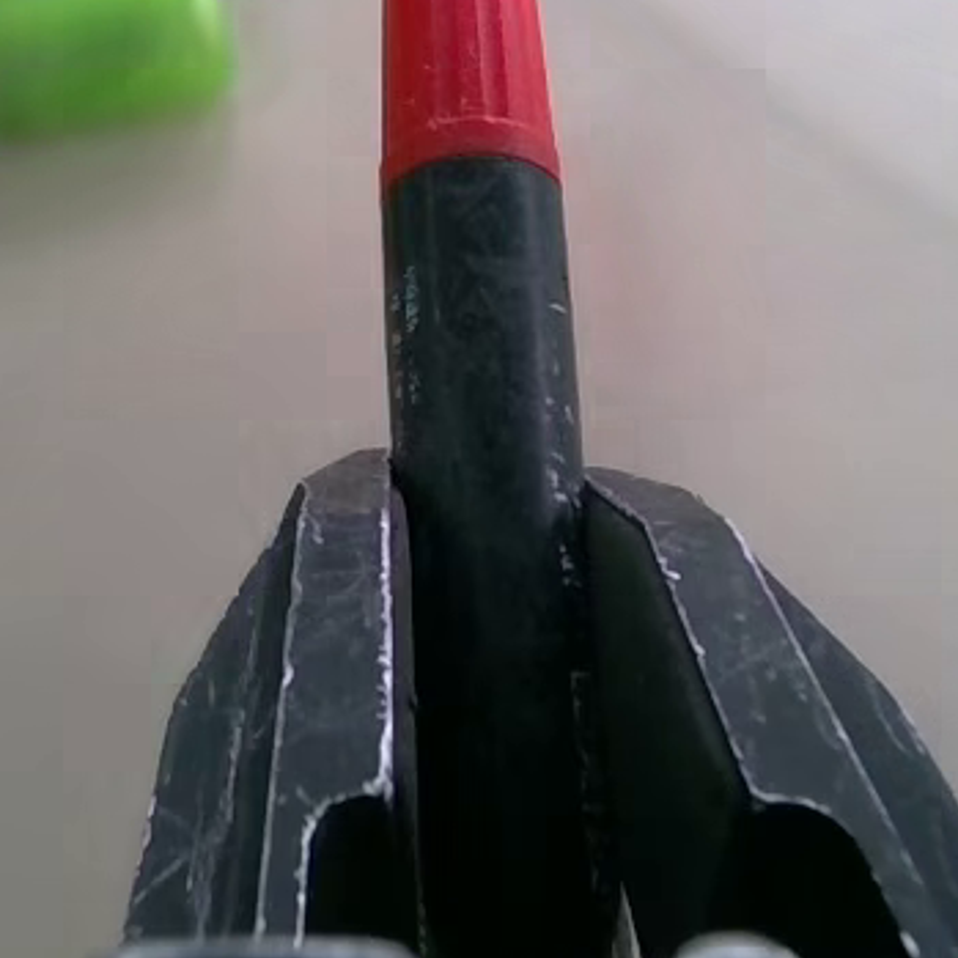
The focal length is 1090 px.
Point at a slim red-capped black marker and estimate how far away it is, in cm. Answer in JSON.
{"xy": [479, 308], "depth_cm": 9.3}
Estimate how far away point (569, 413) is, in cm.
9.1
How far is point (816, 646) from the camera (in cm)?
6.6
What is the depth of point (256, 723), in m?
0.061
